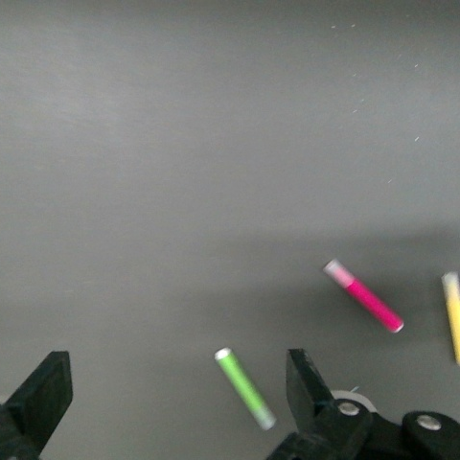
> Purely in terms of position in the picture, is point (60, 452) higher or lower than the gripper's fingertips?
Lower.
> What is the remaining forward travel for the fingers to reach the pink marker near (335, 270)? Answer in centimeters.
30.4 centimeters.
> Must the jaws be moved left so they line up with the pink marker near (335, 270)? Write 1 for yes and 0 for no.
0
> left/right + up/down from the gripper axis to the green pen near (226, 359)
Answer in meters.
Right 0.040 meters and down 0.128 meters.
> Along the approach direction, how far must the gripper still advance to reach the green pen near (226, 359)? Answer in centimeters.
30.7 centimeters.
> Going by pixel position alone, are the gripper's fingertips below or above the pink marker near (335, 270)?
Below.
